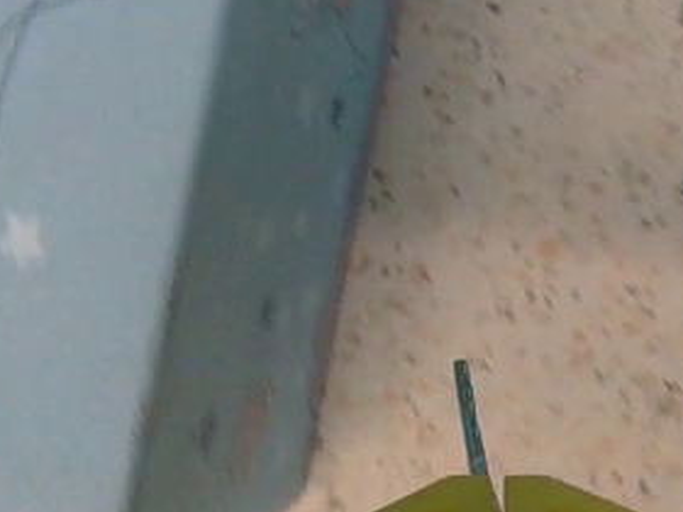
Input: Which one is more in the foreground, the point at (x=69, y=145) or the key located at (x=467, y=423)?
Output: point at (x=69, y=145)
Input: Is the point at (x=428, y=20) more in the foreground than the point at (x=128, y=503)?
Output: no
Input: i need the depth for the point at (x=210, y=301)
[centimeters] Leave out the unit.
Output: 12.1
